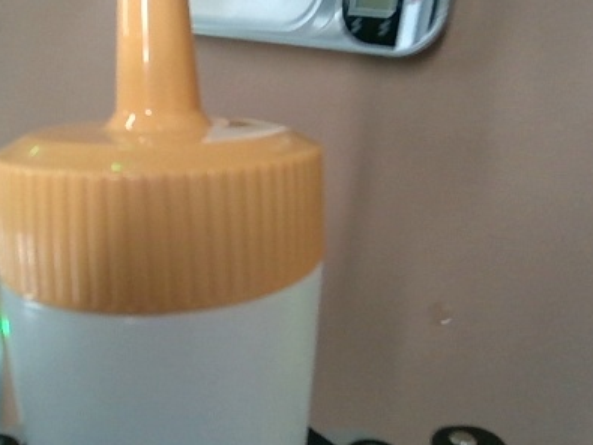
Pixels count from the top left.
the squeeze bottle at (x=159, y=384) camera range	8 cm
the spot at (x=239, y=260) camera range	7 cm
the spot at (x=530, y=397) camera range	28 cm
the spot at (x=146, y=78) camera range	9 cm
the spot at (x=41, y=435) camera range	9 cm
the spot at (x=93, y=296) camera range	7 cm
